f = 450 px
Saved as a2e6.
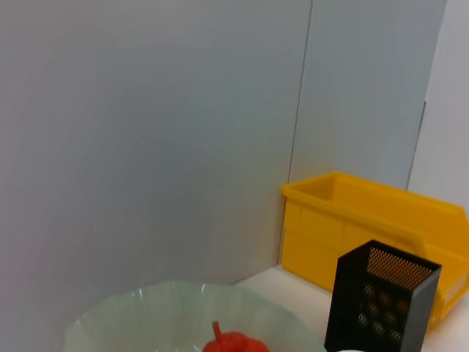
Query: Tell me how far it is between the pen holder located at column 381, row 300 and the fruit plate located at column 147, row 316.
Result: about 21.6 cm
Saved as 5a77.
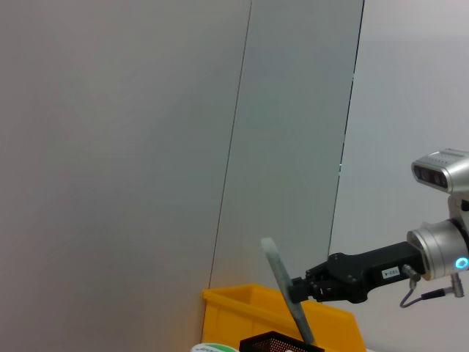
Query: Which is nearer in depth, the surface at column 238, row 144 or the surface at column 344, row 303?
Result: the surface at column 238, row 144
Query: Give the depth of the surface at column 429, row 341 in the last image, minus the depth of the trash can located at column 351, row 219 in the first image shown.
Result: 35.6 cm
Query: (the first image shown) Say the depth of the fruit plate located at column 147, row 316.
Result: about 42.7 cm
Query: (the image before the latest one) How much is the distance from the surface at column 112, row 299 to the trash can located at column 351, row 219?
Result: about 28.1 cm
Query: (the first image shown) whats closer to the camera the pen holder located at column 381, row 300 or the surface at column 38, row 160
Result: the surface at column 38, row 160
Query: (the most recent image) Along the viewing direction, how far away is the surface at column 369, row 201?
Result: about 97.2 cm
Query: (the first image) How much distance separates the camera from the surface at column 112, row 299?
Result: about 41.2 cm
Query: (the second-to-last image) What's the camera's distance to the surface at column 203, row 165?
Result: about 46.6 cm
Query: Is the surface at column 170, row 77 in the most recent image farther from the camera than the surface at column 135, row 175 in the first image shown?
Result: yes
